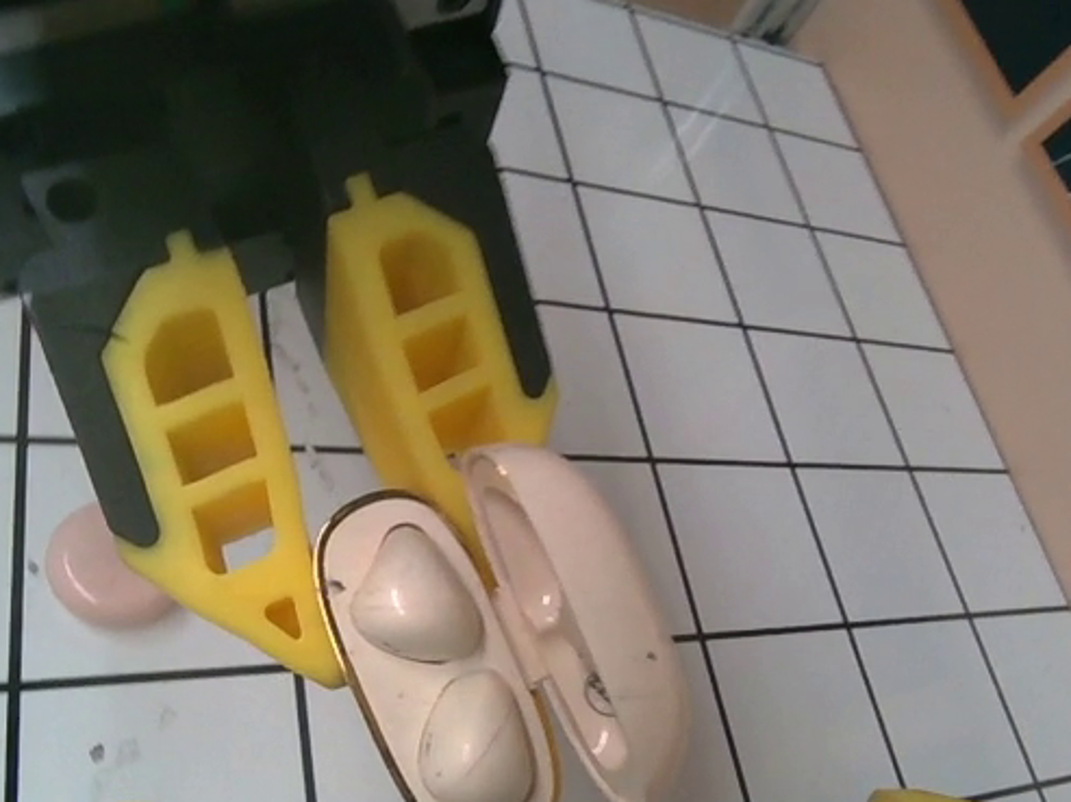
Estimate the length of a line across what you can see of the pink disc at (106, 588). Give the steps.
Physical size ≈ 5.0 cm
Endpoints: (57, 527), (137, 627)
Apparent size = sqrt((137 - 57)^2 + (627 - 527)^2) = 128 px
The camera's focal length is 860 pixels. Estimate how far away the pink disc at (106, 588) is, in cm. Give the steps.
Distance from the camera = focal length * physical size / apparent size = 860 * 5.0 / 128 = 33.6 cm
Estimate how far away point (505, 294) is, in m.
0.123
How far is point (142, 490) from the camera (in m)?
0.112
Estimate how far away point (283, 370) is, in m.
0.398
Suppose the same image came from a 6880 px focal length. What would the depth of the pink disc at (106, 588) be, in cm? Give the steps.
Distance from the camera = focal length * physical size / apparent size = 6880 * 5.0 / 128 = 268.8 cm
